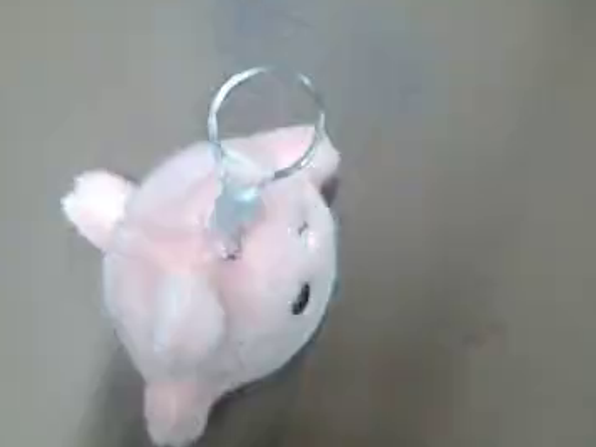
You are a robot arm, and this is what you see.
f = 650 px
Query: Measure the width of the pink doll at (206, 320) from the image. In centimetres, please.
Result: 7.1 centimetres
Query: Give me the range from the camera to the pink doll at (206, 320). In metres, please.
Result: 0.171 metres
